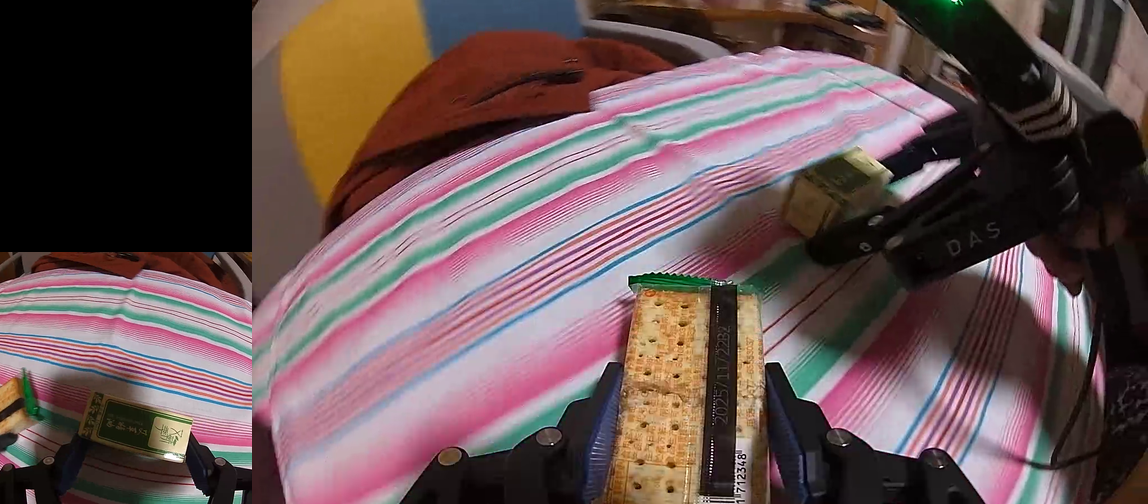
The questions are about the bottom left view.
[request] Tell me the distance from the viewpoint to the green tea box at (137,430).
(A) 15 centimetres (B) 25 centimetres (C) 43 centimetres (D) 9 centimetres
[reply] D
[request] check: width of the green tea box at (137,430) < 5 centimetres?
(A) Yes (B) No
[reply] A
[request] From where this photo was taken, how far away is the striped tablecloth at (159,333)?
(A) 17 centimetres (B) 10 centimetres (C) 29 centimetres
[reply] A
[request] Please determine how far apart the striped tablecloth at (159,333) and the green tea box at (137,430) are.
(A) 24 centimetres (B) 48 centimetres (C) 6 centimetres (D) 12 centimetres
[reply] D
